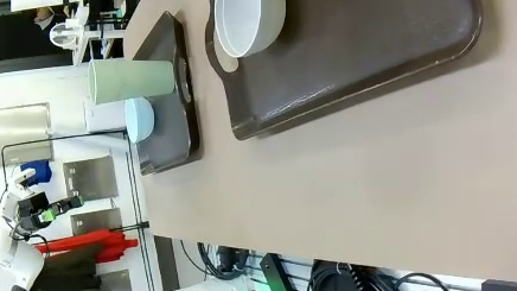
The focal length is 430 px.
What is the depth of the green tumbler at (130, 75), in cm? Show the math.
Actual span ≈ 7.0 cm
Opposite edges: (129, 60), (133, 97)
Apparent span = √((133 - 129)² + (97 - 60)²) = 37 px
Distance = focal length × actual span / apparent span = 430 × 7.0 / 37 = 81.4 cm
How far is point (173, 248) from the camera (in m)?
4.130
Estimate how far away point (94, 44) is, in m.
3.427
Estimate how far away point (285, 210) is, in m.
0.542
